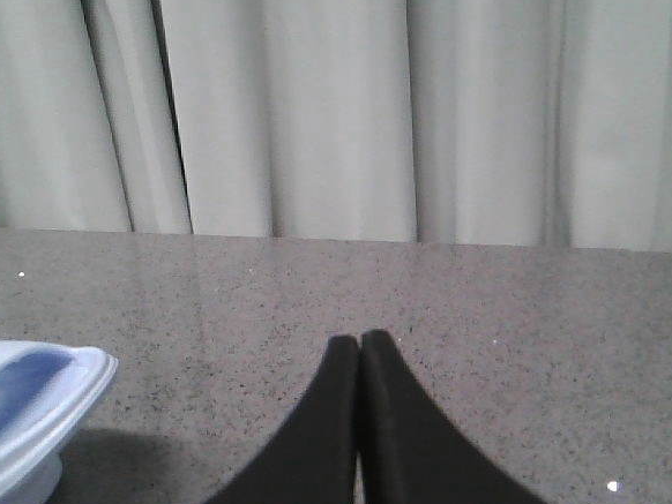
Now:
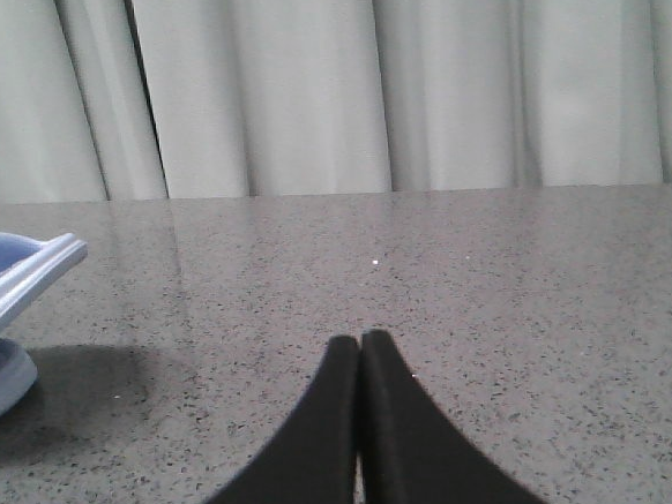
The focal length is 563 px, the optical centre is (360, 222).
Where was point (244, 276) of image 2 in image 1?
[267, 347]
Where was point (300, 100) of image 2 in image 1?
[329, 145]
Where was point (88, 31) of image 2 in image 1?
[121, 66]
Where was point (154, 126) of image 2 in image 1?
[181, 162]
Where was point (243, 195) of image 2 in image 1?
[267, 235]
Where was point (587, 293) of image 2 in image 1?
[618, 402]
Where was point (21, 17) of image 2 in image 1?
[54, 49]
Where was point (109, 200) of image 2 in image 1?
[133, 231]
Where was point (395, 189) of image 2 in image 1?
[420, 240]
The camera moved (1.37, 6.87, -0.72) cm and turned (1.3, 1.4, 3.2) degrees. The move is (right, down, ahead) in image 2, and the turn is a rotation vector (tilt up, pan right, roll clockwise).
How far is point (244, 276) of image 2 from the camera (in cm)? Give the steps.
Same point in image 1: (267, 347)
Lens distortion: small
With the camera's turn undone = (267, 347) rotated by (-1.3, -1.4, -3.2) degrees = (260, 366)
Shift in y = 366 − 276 = 90 px
Pixels from centre = 366 − 222 = 144 px
Depth = (focal length × move down − pixels from centre × move ahead) / shift = (563 × 6.87 − 144 × (-0.72)) / 90 = (3867.81 − (-103.68)) / 90 = 3971.49 / 90 = 44.1 cm
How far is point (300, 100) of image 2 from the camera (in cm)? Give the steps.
Same point in image 1: (329, 145)
Lens distortion: small
With the camera's turn undone = (329, 145) rotated by (-1.3, -1.4, -3.2) degrees = (311, 160)
Shift in y = 160 − 100 = 60 px
Pixels from centre = 160 − 222 = -62 px
Depth = (focal length × move down − pixels from centre × move ahead) / shift = (563 × 6.87 − (-62) × (-0.72)) / 60 = (3867.81 − 44.64) / 60 = 3823.17 / 60 = 63.7 cm
